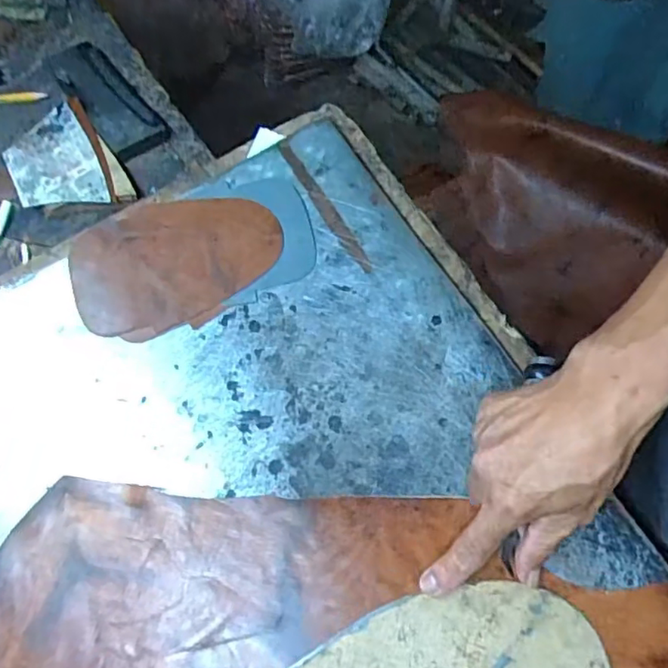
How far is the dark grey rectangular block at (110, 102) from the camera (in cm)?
57.0
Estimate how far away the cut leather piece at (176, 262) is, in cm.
47.4
